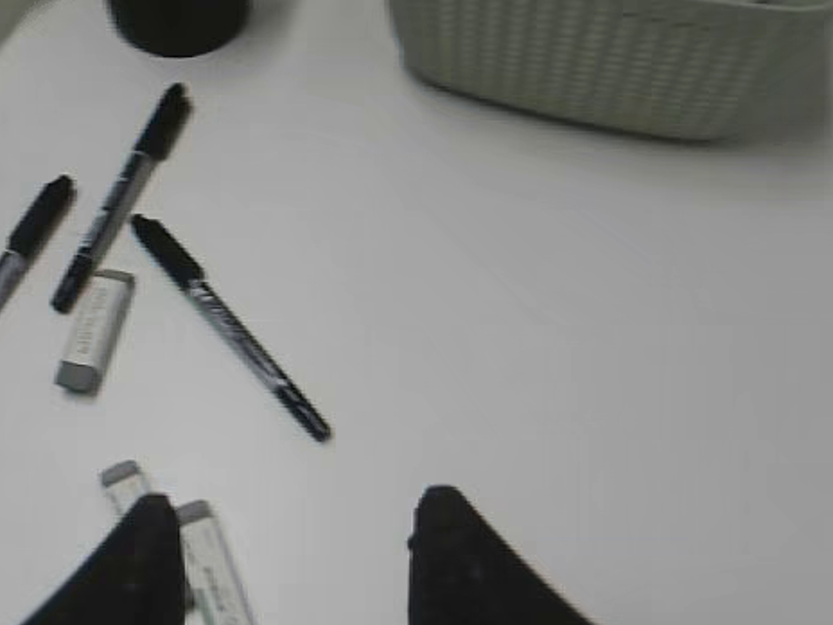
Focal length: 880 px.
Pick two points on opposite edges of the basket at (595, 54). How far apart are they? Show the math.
Physical size ≈ 21.4 cm
Edge pixels: (403, 61), (828, 61)
Size in pixels = 828 − 403 = 425 px
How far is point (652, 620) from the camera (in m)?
0.32
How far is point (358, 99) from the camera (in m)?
0.44
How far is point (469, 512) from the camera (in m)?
0.11
